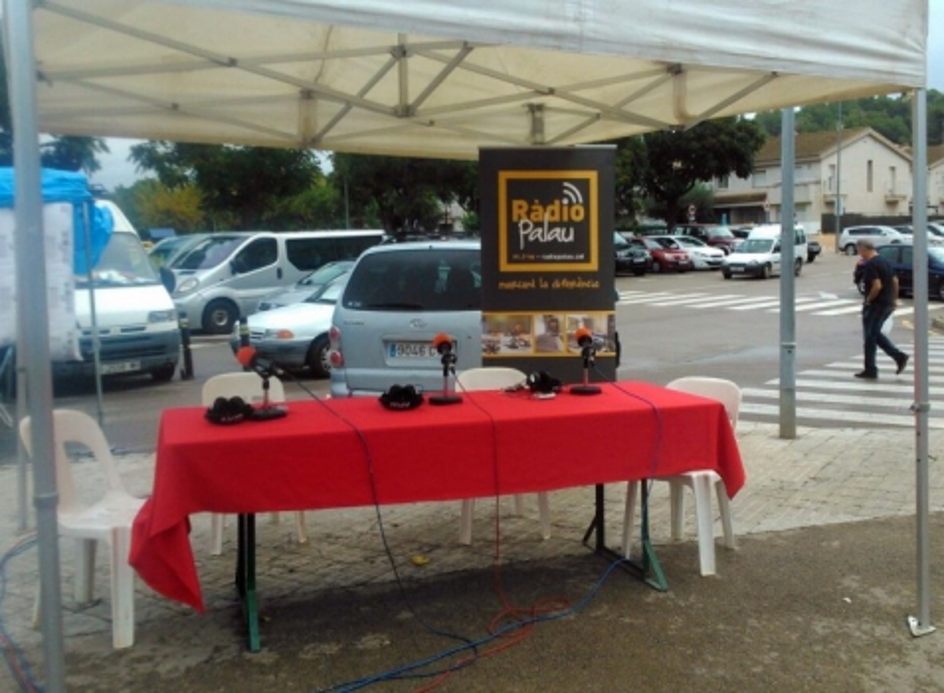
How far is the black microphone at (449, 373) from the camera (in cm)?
494.9
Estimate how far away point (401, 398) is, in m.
4.680
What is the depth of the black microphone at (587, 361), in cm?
531.8
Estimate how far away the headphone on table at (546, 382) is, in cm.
505.5
